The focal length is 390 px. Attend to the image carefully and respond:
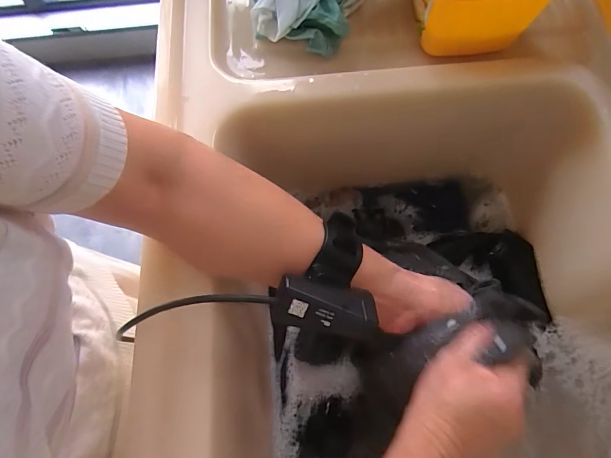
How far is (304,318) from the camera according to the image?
0.269 m

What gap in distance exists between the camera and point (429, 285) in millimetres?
337

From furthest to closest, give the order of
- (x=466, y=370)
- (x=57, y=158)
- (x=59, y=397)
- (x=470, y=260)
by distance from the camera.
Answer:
(x=470, y=260)
(x=466, y=370)
(x=59, y=397)
(x=57, y=158)

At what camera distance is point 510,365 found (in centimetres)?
28.9

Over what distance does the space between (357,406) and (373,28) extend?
399 millimetres

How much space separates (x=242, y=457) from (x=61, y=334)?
225 millimetres

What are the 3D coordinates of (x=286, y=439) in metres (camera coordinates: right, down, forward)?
(-0.017, 0.213, 0.414)

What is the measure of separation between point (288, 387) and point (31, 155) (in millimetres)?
332

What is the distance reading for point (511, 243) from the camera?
437 millimetres

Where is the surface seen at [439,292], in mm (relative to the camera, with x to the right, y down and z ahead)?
(117, 53, 334)

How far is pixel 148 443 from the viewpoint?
0.302 meters

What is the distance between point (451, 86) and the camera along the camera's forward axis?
352 mm

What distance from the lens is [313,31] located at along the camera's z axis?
1.206 ft

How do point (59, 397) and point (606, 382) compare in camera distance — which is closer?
point (59, 397)

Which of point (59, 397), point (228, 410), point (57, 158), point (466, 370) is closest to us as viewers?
point (57, 158)

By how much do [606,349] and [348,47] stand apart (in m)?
0.424

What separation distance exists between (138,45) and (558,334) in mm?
1457

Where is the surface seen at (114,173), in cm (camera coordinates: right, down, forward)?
(-10.8, -3.2, 22.4)

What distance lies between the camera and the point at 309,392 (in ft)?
1.389

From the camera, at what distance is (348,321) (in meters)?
0.269

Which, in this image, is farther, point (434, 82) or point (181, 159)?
point (434, 82)

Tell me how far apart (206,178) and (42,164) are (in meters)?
0.096

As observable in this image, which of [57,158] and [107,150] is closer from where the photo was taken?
[57,158]
